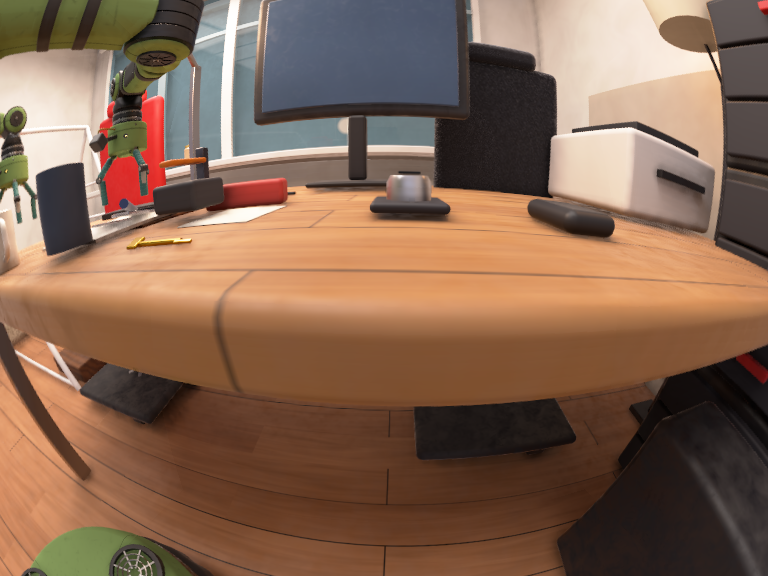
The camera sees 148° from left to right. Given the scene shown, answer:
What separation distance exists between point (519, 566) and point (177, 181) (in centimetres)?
342.8

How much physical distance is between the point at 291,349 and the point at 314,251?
8.5cm

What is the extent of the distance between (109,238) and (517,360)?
1.697 feet

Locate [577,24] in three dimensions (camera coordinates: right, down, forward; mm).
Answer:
(1315, -1790, 1134)

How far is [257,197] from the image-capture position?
460 millimetres

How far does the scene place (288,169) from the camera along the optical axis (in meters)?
2.246

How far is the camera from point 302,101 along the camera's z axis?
0.683 meters

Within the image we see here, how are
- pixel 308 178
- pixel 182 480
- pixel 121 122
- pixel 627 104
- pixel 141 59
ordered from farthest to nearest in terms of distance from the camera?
pixel 308 178
pixel 627 104
pixel 182 480
pixel 121 122
pixel 141 59

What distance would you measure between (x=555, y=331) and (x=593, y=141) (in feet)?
2.504

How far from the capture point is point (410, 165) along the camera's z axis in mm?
2212

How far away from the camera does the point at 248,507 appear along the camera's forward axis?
2.028ft

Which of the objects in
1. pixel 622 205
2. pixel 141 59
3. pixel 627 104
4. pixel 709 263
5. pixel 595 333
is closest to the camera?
pixel 595 333

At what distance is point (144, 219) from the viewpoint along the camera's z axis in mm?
364

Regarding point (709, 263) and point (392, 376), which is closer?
point (392, 376)

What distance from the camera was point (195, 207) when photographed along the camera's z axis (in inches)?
13.89

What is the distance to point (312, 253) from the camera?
7.29 inches

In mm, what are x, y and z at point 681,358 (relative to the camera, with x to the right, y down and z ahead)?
(194, 46, 120)

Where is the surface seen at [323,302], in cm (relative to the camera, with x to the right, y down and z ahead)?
(-2.5, 0.6, 12.2)

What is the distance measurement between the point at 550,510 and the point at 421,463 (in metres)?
0.432

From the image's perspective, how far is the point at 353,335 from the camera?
0.118 m

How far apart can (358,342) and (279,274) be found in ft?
0.201

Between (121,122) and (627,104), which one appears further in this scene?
(627,104)

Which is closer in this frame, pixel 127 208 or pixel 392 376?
pixel 392 376
